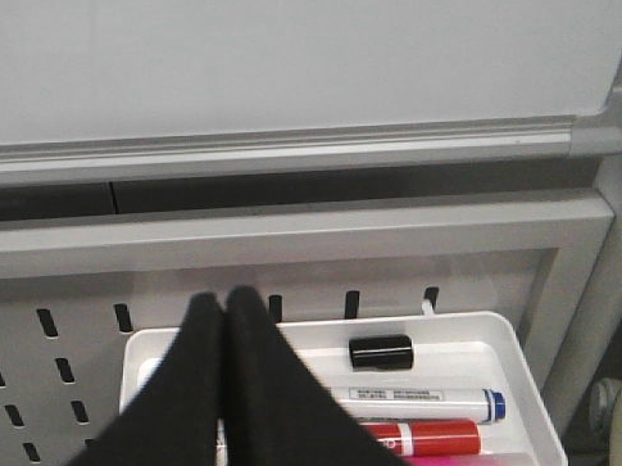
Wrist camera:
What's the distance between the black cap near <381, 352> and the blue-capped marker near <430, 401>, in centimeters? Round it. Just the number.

3

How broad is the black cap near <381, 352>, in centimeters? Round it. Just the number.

2

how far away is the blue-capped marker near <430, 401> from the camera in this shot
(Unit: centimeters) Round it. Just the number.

31

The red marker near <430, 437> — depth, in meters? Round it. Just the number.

0.30

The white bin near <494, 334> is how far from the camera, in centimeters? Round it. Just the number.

33

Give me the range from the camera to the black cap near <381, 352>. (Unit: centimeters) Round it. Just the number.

33

